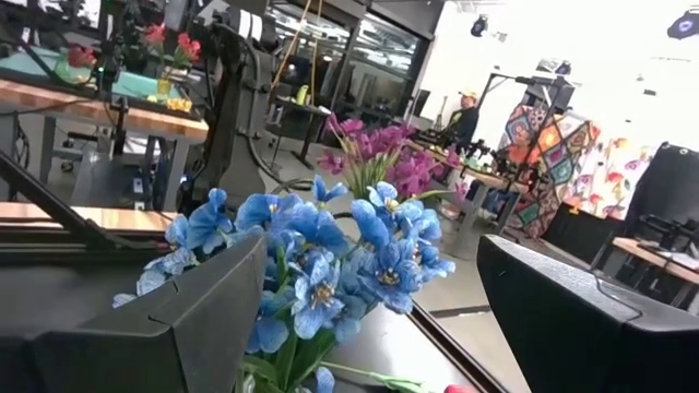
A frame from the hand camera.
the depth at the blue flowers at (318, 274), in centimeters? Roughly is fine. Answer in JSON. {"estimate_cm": 16}
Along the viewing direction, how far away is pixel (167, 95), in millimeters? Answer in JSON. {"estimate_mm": 1788}
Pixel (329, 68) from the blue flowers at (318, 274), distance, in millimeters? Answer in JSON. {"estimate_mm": 5441}
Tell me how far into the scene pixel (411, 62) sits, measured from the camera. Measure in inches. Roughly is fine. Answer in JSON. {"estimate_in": 224}
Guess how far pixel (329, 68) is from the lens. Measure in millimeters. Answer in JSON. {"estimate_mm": 5258}
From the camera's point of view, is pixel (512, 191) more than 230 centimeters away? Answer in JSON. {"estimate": true}
